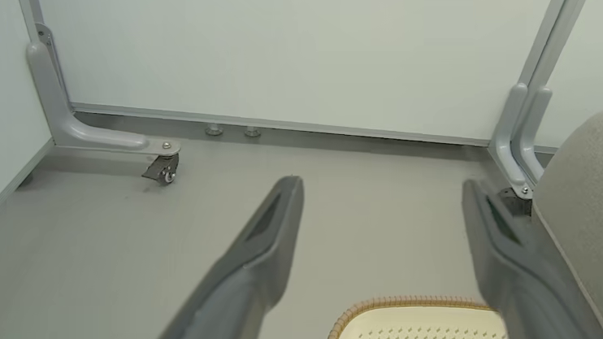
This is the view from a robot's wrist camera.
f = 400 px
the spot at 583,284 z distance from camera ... 0.52 metres
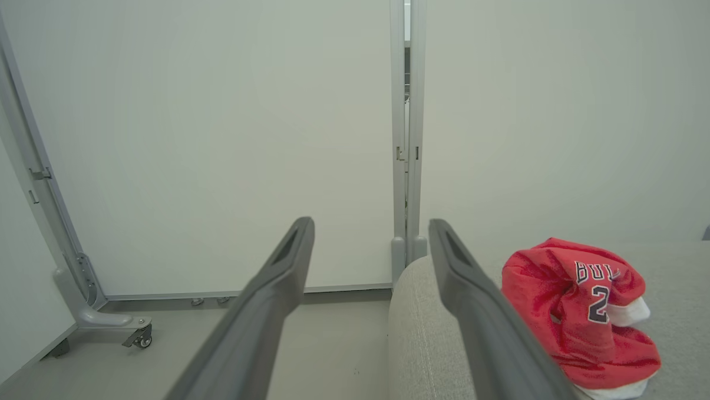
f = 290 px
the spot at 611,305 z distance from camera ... 0.26 metres
